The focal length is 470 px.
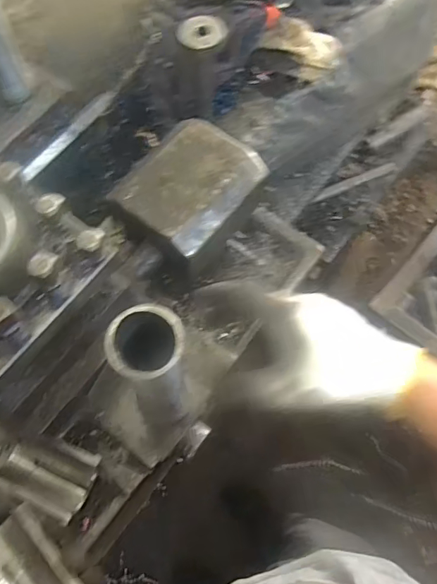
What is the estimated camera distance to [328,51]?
667 mm

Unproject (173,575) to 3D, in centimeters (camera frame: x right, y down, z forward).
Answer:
(-11.8, 74.0, 118.2)

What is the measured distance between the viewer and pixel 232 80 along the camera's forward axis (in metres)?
0.682

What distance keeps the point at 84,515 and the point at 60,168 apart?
1.538ft

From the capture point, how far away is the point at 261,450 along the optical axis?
1.337 metres

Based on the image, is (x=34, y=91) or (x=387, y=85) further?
(x=387, y=85)

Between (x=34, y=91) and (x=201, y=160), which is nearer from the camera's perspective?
(x=201, y=160)

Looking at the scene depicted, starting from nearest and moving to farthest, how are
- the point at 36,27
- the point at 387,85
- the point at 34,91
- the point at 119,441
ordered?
the point at 119,441, the point at 34,91, the point at 387,85, the point at 36,27

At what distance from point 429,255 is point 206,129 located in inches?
22.86

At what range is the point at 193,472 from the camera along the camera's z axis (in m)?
1.285

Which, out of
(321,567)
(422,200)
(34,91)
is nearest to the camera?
(321,567)

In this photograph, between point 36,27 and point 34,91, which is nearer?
point 34,91

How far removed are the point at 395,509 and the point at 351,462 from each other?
0.158 meters

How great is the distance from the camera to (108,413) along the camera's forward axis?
47.7cm

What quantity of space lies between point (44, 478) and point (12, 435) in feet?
0.192

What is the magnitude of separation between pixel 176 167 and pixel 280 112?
253 mm

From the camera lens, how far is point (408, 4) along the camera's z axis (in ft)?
2.594

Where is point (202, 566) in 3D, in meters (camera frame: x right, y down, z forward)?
(-0.042, 0.732, 1.215)

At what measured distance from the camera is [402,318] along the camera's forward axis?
2.825 ft

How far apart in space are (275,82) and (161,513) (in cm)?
105.5

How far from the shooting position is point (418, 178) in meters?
1.696

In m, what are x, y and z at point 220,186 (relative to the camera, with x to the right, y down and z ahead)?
(0.002, -0.105, 0.489)

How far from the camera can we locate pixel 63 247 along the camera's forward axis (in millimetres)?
363
